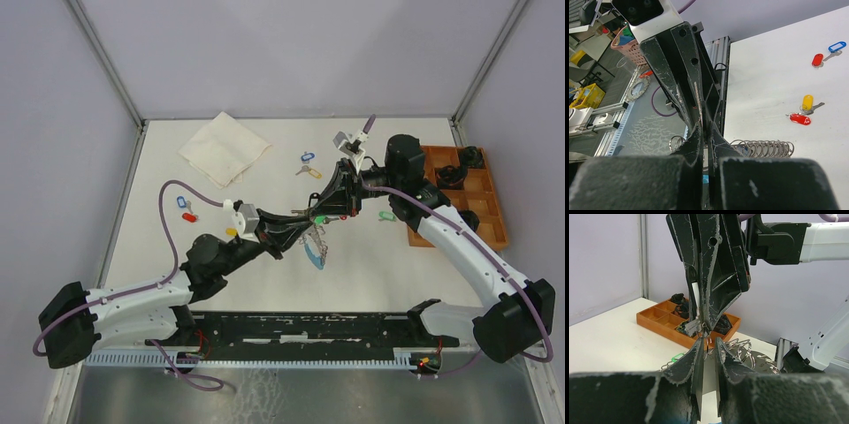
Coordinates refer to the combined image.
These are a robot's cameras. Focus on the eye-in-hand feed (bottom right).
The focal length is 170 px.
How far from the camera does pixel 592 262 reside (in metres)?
0.634

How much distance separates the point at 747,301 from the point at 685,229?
0.608m

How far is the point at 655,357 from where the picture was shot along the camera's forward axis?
0.537 m

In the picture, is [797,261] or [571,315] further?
[571,315]

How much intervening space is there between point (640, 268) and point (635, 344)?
45.5 cm

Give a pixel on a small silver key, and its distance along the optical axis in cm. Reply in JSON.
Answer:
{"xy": [693, 327], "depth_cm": 12.2}

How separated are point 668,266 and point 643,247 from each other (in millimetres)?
146

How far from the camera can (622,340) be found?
581 mm

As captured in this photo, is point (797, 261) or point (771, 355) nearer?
point (797, 261)

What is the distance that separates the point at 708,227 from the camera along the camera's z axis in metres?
0.155

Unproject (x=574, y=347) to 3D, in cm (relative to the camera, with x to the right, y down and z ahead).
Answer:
(-42.3, 9.0, 52.0)

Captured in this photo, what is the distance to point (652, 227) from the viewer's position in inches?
30.49

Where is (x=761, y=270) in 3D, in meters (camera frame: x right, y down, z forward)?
(0.194, -0.190, 0.672)

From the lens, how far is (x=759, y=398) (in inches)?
1.22

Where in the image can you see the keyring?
(707, 342)

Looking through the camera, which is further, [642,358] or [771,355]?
[771,355]

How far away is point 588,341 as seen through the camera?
554mm

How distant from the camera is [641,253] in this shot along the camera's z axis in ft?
2.702

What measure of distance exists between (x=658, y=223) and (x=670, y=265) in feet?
0.598
